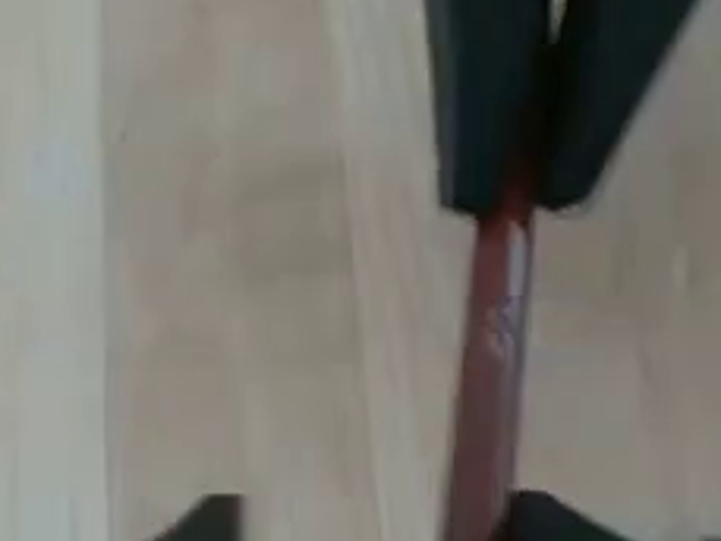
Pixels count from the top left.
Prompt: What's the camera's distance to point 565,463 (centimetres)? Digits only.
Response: 16.8

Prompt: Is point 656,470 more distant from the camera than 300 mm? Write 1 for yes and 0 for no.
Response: 0

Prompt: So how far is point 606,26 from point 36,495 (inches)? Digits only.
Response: 4.9

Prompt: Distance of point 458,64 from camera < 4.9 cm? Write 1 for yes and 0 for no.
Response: 0

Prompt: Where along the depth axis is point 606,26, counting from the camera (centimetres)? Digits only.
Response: 10.9

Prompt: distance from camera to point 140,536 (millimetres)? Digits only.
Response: 170

